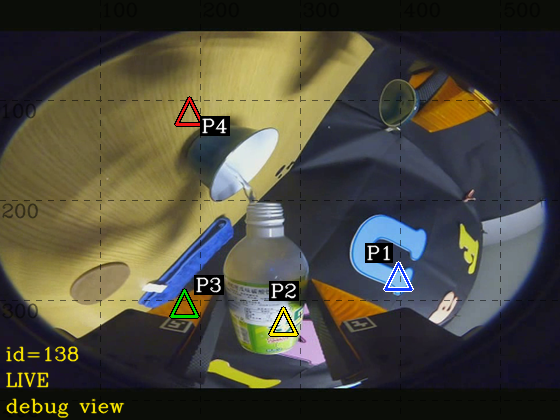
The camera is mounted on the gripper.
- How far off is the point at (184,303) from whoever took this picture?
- 8.6 cm
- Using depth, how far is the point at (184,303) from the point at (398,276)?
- 62.5 cm
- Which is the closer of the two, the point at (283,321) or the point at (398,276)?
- The point at (283,321)
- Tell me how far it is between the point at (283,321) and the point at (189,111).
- 20.8 cm
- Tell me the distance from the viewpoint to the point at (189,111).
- 11.2 cm
